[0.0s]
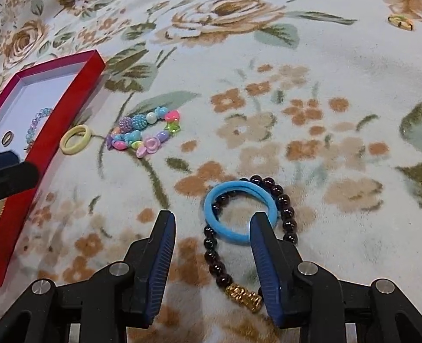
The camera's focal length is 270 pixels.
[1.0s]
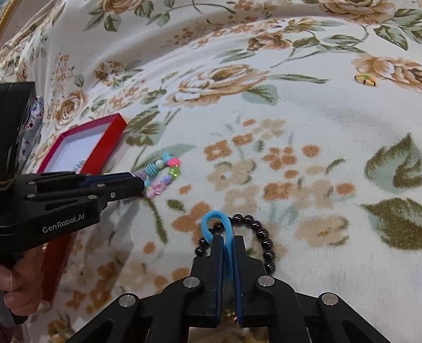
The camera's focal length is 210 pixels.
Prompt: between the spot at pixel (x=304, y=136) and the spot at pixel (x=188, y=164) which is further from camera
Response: the spot at pixel (x=188, y=164)

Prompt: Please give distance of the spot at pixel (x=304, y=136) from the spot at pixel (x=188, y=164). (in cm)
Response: around 11.1cm

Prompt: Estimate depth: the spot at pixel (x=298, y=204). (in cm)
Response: around 13.1cm

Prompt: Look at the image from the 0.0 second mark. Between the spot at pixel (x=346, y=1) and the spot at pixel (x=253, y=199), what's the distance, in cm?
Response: around 25.7cm

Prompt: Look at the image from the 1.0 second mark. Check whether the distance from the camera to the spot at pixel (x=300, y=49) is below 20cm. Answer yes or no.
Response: no

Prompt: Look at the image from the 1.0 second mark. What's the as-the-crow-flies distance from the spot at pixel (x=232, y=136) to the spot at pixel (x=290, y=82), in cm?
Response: around 10.6cm

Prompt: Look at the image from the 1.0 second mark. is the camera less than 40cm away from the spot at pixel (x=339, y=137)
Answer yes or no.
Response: yes

